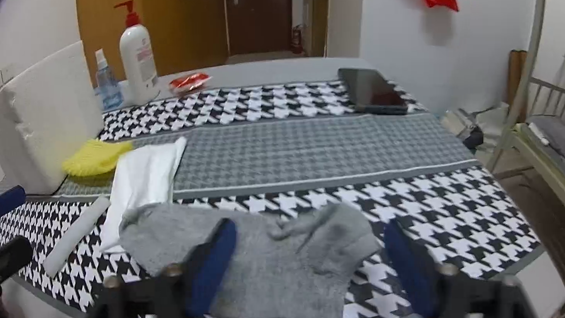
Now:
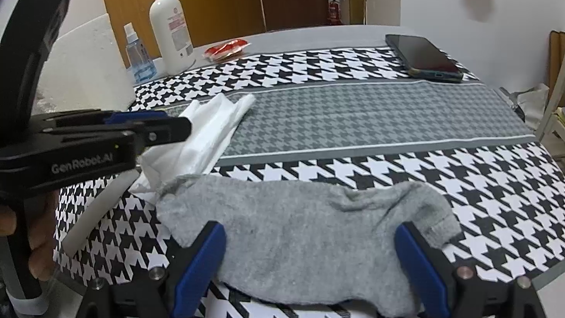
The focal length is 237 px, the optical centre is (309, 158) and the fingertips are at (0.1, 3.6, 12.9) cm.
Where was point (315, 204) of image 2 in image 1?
[255, 234]
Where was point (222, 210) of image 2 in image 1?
[176, 233]
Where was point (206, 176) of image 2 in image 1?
[161, 204]
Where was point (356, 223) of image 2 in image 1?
[283, 248]
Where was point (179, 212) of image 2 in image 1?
[138, 240]
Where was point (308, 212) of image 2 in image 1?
[248, 241]
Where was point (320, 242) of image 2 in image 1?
[255, 267]
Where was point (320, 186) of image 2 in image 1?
[259, 217]
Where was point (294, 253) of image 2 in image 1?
[235, 276]
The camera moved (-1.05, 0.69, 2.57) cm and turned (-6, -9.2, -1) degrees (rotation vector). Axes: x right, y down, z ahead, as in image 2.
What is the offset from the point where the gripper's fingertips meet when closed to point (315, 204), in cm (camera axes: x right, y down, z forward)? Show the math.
Same point in image 1: (255, 234)
Lens distortion: too large to triangulate
Depth ≈ 12.9 cm
Right of the camera = (x - centre x) * depth / focal length = (315 - 309) * 12.9 / 237 = 0.3 cm
Down from the camera = (y - centre y) * depth / focal length = (204 - 158) * 12.9 / 237 = 2.5 cm
Offset = (right, down, depth) - fingertips = (0.3, 2.5, 12.9) - (0.1, 3.6, 12.9) = (0.2, -1.1, 0.0) cm
Between the fingers? maybe
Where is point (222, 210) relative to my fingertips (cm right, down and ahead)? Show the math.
Same point in image 1: (176, 233)
Lens distortion: too large to triangulate
Depth ≈ 12.9 cm
Right of the camera ≈ -5.0 cm
Down from the camera ≈ 3.0 cm
Offset = (right, down, depth) - fingertips = (-5.0, 3.0, 12.9) - (0.1, 3.6, 12.9) = (-5.1, -0.6, 0.0) cm
Between the fingers? no
